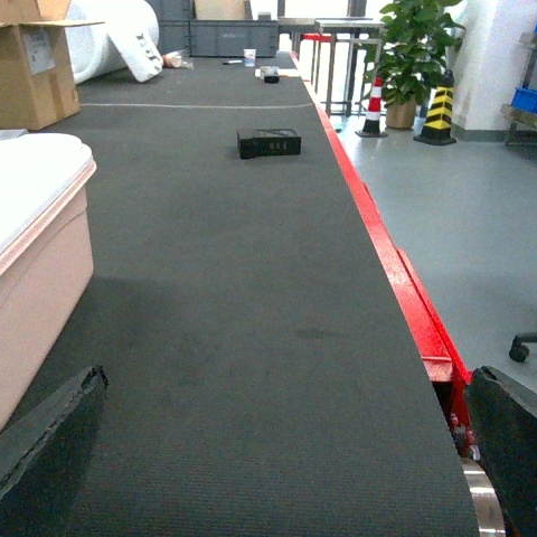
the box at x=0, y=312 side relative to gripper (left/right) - left
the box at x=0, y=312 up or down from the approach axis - down
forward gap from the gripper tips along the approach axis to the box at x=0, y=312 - 177mm
